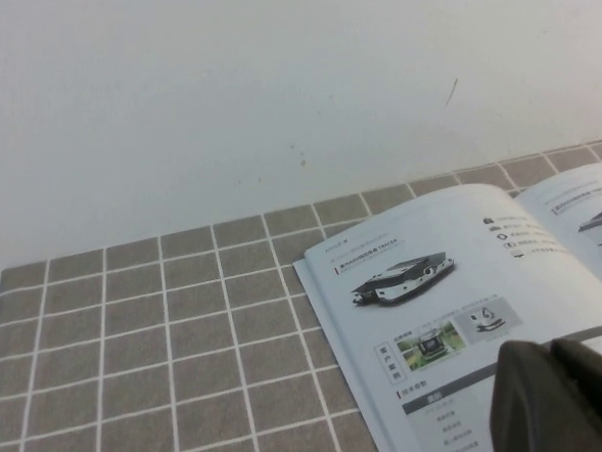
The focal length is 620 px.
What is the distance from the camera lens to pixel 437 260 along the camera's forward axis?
48.8cm

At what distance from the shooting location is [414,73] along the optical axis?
0.532 metres

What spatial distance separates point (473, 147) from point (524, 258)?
169mm

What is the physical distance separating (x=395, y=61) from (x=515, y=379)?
1.494ft

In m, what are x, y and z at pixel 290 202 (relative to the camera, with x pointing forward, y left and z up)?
(0.604, 0.010, 0.023)

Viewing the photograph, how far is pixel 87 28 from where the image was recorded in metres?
0.443

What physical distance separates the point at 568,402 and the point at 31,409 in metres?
0.433

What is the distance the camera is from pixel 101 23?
0.443 meters

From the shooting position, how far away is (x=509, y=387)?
0.333 ft

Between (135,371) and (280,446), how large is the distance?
0.130 m

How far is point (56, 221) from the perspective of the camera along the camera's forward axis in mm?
551

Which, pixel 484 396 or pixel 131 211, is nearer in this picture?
pixel 484 396

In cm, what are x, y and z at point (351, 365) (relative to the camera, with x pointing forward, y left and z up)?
(45.0, -3.7, -10.2)

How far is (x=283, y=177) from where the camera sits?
1.904 feet

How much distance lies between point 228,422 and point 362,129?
0.284 metres

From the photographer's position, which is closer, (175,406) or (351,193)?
(175,406)

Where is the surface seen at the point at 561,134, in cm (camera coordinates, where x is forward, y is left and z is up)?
(61.6, -25.8, 9.1)

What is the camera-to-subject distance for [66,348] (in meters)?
0.486

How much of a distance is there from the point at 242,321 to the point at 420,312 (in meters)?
0.142

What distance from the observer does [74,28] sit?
441 millimetres
